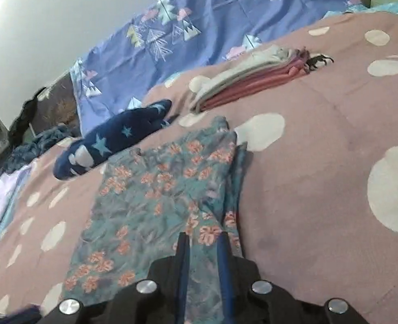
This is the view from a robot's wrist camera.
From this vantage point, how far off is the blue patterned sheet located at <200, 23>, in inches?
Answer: 39.4 in from the camera.
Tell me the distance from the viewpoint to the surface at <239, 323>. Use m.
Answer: 0.062 m from the camera.
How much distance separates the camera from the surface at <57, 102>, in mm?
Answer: 1289 mm, roughly.
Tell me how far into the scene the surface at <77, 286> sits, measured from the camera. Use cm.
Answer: The surface at <77, 286> sits about 22.5 cm away.
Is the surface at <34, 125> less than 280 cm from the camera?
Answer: Yes
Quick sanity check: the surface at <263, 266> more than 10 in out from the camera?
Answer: No
